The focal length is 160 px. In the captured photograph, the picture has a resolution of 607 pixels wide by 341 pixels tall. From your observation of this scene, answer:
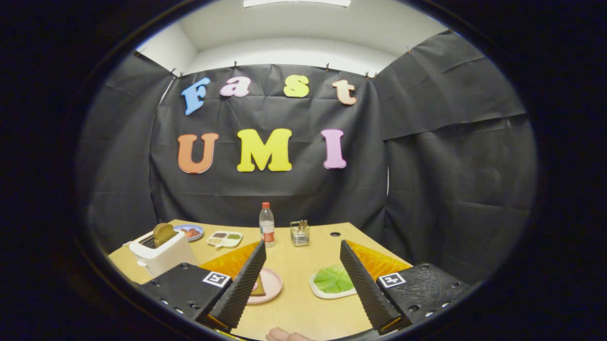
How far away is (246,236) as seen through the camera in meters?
0.681

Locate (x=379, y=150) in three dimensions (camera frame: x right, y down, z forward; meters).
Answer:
(0.557, -0.168, 1.038)

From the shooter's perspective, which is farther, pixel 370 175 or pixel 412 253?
pixel 370 175

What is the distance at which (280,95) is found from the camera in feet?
3.289

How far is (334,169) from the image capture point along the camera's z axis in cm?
104.7

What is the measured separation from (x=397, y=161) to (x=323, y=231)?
72.8 cm

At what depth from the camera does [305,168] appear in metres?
1.015

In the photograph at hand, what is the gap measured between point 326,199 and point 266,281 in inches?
30.62

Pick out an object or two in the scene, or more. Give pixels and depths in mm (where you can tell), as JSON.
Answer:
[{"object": "table", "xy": [300, 310]}, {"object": "toaster", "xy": [163, 251]}, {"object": "pink plate", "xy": [272, 285], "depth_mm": 309}, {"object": "leafy greens", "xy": [332, 279], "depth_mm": 344}]

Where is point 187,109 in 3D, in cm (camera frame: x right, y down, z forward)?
(-90.5, -54.6, 84.5)

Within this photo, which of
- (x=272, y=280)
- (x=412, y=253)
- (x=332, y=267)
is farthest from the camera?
(x=412, y=253)

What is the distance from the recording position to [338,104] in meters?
1.058

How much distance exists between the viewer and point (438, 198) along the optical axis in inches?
23.20

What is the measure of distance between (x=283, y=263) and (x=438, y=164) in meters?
0.925

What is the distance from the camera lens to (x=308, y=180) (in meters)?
1.010

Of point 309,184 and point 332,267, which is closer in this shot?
point 332,267

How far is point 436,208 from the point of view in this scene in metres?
0.591

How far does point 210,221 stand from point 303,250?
676 millimetres
